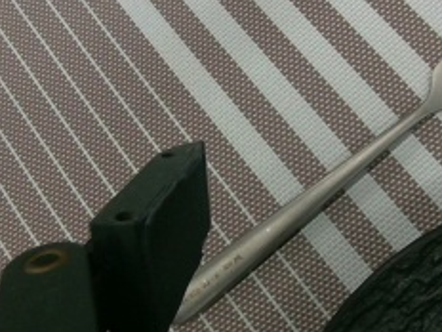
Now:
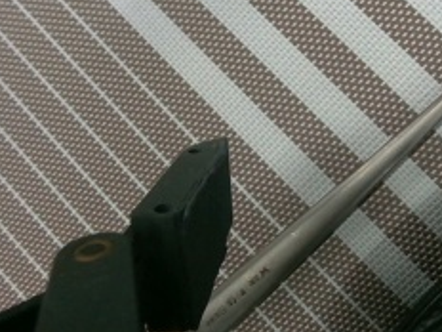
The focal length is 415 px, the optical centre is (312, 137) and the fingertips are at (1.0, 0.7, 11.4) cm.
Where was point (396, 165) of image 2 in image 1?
[356, 178]
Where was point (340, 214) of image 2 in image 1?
[306, 215]
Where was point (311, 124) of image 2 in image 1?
[290, 139]
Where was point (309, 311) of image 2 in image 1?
[272, 298]
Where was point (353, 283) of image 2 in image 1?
[311, 276]
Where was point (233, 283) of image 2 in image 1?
[209, 269]
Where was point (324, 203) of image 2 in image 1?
[294, 204]
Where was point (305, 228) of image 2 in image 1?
[276, 225]
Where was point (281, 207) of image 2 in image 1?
[258, 205]
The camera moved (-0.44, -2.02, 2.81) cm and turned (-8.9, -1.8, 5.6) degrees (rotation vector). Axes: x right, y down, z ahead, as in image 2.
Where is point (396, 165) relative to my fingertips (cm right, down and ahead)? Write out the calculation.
Same point in image 1: (356, 178)
Lens distortion: small
With the camera's turn undone = (356, 178) rotated by (8.9, 1.8, -5.6) degrees = (370, 108)
Parallax in y = 108 - 165 = -57 px
Pixels from centre = 108 - 137 = -29 px
Depth = (focal length * move down - pixels from centre * move ahead) / parallax = (415 * (-2.02) - (-29) * 2.81) / (-57) = (-838.3 - (-81.49)) / (-57) = -756.81 / (-57) = 13.3 cm
Right of the camera = (x - centre x) * depth / focal length = (396 - 312) * 13.3 / 415 = 2.7 cm
Down from the camera = (y - centre y) * depth / focal length = (165 - 137) * 13.3 / 415 = 0.9 cm
Offset = (right, down, depth) - fingertips = (2.7, 0.9, 13.3) - (1.0, 0.7, 11.4) = (1.7, 0.2, 1.9) cm
Is that point where the fingertips would close? no
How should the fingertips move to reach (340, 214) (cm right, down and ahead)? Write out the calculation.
Same point in image 1: (306, 215)
Lens distortion: small
With the camera's turn undone = (306, 215) rotated by (8.9, 1.8, -5.6) degrees = (323, 149)
Parallax in y = 149 - 214 = -65 px
Pixels from centre = 149 - 137 = 12 px
Depth = (focal length * move down - pixels from centre * move ahead) / parallax = (415 * (-2.02) - 12 * 2.81) / (-65) = (-838.3 - 33.72) / (-65) = -872.02 / (-65) = 13.4 cm
Right of the camera = (x - centre x) * depth / focal length = (340 - 312) * 13.4 / 415 = 0.9 cm
Down from the camera = (y - centre y) * depth / focal length = (214 - 137) * 13.4 / 415 = 2.5 cm
Offset = (right, down, depth) - fingertips = (0.9, 2.5, 13.4) - (1.0, 0.7, 11.4) = (-0.1, 1.8, 2.0) cm
Is that point where the fingertips would close? no
